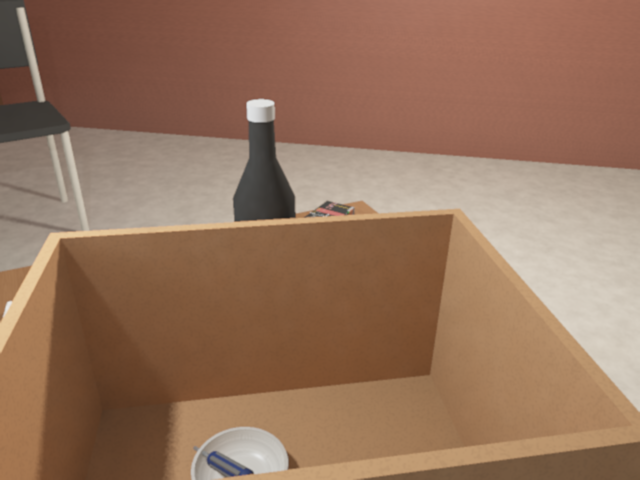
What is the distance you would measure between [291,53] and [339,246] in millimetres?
2658

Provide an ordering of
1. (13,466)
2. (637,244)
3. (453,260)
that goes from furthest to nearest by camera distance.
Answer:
(637,244), (453,260), (13,466)

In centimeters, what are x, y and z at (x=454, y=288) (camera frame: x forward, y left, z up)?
(56.8, -13.9, -5.0)

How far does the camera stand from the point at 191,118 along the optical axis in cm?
329.1

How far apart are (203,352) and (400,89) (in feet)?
8.64

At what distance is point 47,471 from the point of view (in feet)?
1.42

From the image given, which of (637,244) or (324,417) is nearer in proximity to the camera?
(324,417)

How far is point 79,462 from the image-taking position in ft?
1.69

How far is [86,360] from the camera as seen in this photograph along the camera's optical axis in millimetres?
558

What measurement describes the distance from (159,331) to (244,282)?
0.342 ft

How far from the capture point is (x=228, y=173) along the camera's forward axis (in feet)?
9.28

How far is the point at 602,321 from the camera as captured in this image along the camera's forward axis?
5.832 feet

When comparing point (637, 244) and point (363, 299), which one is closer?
point (363, 299)

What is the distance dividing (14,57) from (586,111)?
8.826 feet

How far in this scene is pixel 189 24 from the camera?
3026 mm

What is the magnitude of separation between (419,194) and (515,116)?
786 mm

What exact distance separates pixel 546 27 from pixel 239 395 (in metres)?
2.71

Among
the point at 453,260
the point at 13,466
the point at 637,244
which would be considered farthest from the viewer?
the point at 637,244

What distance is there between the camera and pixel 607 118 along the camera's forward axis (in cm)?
286.1

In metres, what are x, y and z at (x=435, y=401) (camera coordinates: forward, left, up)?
(0.625, -0.131, -0.184)

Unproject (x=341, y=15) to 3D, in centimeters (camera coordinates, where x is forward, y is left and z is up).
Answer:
(286.0, -11.2, 117.0)

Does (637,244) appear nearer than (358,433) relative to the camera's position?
No

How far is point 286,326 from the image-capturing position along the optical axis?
0.59m
